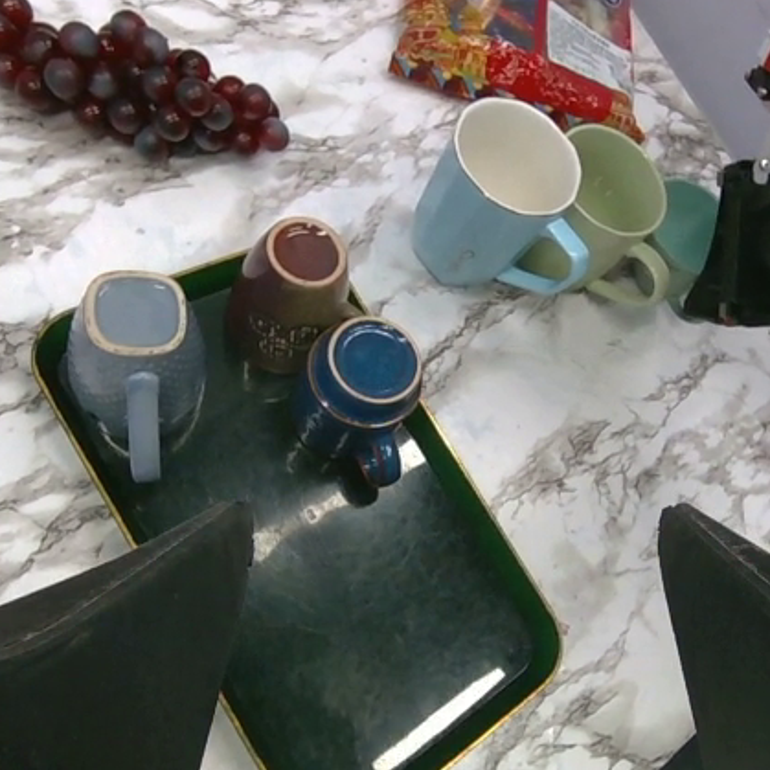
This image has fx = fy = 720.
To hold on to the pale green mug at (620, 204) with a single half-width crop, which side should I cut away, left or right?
left
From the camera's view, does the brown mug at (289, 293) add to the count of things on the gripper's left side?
yes
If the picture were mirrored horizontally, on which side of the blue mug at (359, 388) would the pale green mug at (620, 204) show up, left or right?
left
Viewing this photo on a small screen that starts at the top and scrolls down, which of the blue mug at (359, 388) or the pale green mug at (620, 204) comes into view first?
the pale green mug
